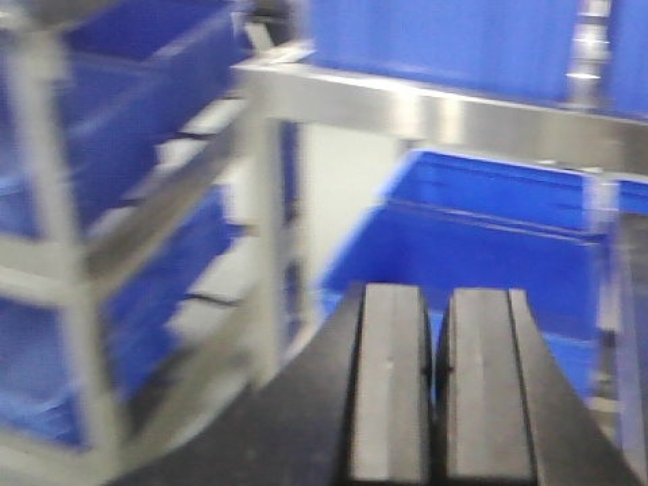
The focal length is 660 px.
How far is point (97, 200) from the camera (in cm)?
90.0
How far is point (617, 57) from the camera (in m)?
0.70
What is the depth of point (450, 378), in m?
0.09
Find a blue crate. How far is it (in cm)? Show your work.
Location: (475, 19)
Endpoints: (310, 3), (572, 30)
Span in pixels = sqrt((572 - 310)^2 + (30 - 3)^2) = 263 px
True span ≈ 28.8 cm
Depth = focal length * true span / span in pixels = 660 * 28.8 / 263 = 72.3 cm
